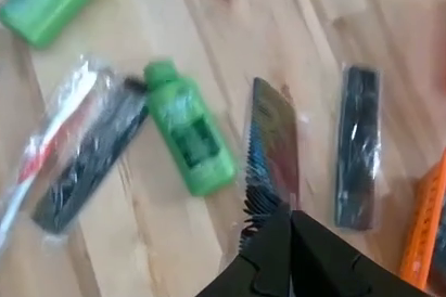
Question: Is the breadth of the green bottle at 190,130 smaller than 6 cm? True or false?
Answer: true

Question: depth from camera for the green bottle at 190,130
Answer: 23.7 cm

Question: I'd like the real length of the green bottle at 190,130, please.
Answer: 10.0 cm

